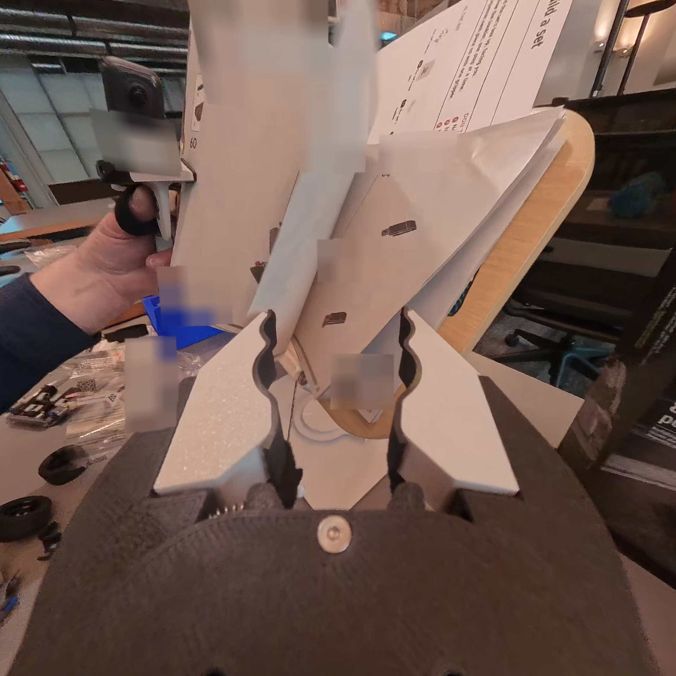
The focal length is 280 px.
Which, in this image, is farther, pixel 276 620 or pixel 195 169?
pixel 195 169

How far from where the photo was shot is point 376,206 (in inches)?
8.18

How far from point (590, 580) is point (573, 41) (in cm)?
499.1

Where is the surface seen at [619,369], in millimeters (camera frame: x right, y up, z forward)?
(227, -25, 229)

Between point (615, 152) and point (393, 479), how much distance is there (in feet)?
2.97

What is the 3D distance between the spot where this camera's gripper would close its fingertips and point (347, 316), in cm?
4.4

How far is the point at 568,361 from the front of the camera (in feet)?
4.16

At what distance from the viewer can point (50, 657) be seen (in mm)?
40

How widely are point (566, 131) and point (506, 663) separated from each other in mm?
218

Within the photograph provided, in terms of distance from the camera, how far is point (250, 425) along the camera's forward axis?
73 millimetres

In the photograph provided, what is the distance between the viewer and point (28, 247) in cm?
132.1

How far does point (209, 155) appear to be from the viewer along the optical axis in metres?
0.19

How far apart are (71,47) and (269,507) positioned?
7.11 metres

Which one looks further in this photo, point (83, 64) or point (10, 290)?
point (83, 64)

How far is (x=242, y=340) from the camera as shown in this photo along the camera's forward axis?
0.11m

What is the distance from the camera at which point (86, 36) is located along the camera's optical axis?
3951 mm

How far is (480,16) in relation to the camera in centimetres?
23.7

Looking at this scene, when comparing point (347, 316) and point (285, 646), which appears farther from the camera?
point (347, 316)

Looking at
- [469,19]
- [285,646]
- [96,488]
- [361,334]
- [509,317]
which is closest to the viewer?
[285,646]

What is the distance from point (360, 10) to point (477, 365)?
43.7 cm

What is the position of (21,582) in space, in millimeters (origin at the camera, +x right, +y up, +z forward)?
(-298, -230, 267)

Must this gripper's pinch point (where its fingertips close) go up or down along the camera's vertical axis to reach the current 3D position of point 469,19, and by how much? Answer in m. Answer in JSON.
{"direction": "up", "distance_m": 0.260}

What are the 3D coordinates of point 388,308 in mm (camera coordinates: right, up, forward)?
(30, 18, 170)

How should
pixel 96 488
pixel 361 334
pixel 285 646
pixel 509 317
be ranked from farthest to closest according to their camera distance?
pixel 509 317
pixel 361 334
pixel 96 488
pixel 285 646

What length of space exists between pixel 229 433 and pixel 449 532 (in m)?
0.05

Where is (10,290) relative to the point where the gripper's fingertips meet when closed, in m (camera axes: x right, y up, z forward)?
(-0.317, 0.031, 0.122)

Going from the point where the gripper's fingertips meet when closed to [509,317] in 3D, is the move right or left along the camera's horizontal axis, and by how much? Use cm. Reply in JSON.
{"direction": "right", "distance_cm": 106.8}
